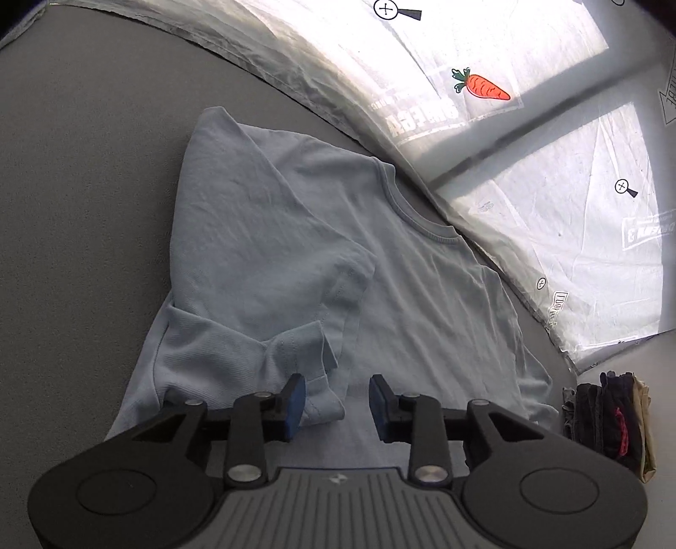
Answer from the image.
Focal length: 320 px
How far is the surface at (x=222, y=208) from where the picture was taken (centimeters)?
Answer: Looks like 17.6 centimeters.
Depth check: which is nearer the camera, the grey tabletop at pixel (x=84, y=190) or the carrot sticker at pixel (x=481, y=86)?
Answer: The grey tabletop, I think.
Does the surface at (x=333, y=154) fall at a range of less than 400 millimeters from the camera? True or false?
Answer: True.
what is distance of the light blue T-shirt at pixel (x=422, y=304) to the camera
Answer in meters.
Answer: 0.297 meters or so.
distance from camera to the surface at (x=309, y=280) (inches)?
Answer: 8.4 inches from the camera.
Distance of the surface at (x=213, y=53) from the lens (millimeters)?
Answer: Close to 248 millimeters.
